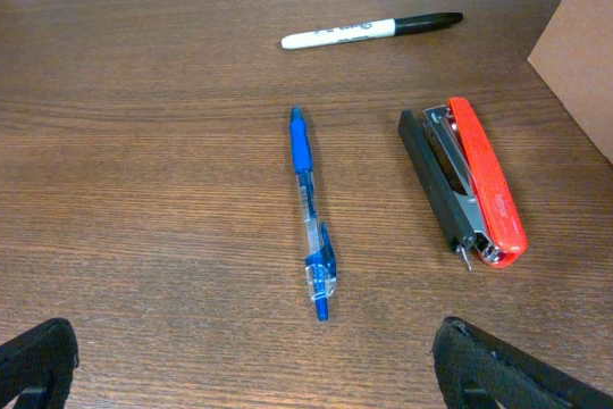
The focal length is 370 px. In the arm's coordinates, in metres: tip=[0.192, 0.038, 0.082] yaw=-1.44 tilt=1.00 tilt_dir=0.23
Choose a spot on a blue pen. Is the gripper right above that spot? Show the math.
Blue pen: at (320, 268)
Going straight down, the gripper lands at: (286, 377)
Error right in the image ≈ 0.021 m
Error up in the image ≈ 0.051 m
Image right, in the arm's axes = (cos(yaw), sin(yaw)) = (cos(-1.44), sin(-1.44)) = (0.130, -0.991)
Image up, in the arm's axes = (-sin(yaw), cos(yaw)) = (0.991, 0.130)
Move = error right * image right + error up * image up = 0.021 * (0.130, -0.991) + 0.051 * (0.991, 0.130) = (0.053, -0.014) m
New position = tip + move = (0.192, 0.038) + (0.053, -0.014) = (0.245, 0.024) m
Length of the move = sqrt(0.053^2 + (-0.014)^2) = 0.055 m
Lined up (within 0.02 m)? 0.055 >= 0.02, so no
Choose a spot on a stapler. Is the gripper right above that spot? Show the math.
Stapler: at (446, 142)
Going straight down, the gripper lands at: (286, 377)
Error right in the image ≈ 0.097 m
Error up in the image ≈ 0.118 m
Image right, in the arm's axes = (cos(yaw), sin(yaw)) = (cos(-1.44), sin(-1.44)) = (0.130, -0.991)
Image up, in the arm's axes = (-sin(yaw), cos(yaw)) = (0.991, 0.130)
Move = error right * image right + error up * image up = 0.097 * (0.130, -0.991) + 0.118 * (0.991, 0.130) = (0.130, -0.081) m
New position = tip + move = (0.192, 0.038) + (0.130, -0.081) = (0.322, -0.043) m
Length of the move = sqrt(0.130^2 + (-0.081)^2) = 0.153 m
Lined up (within 0.02 m)? 0.153 >= 0.02, so no
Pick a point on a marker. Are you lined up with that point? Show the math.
Marker: at (391, 27)
Going straight down, the gripper lands at: (286, 377)
Error right in the image ≈ 0.088 m
Error up in the image ≈ 0.241 m
Image right, in the arm's axes = (cos(yaw), sin(yaw)) = (cos(-1.44), sin(-1.44)) = (0.130, -0.991)
Image up, in the arm's axes = (-sin(yaw), cos(yaw)) = (0.991, 0.130)
Move = error right * image right + error up * image up = 0.088 * (0.130, -0.991) + 0.241 * (0.991, 0.130) = (0.250, -0.056) m
New position = tip + move = (0.192, 0.038) + (0.250, -0.056) = (0.442, -0.018) m
Length of the move = sqrt(0.250^2 + (-0.056)^2) = 0.256 m
Lined up (within 0.02 m)? 0.256 >= 0.02, so no
